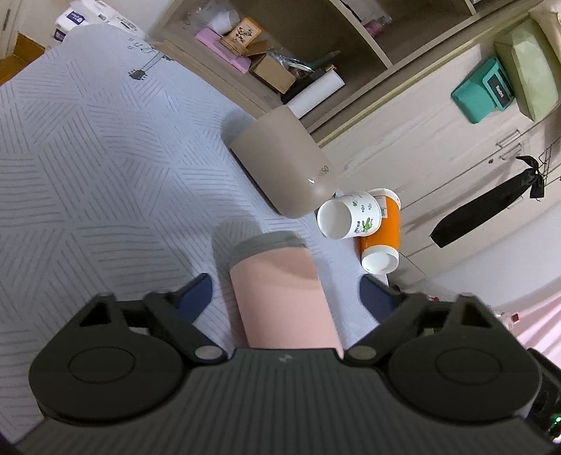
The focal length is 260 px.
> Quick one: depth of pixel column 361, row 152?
662 mm
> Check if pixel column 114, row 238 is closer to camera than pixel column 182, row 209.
yes
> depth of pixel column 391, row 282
1357 mm
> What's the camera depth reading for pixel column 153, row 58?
235 mm
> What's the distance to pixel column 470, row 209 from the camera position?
711 mm
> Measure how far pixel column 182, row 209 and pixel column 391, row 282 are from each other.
1406 mm
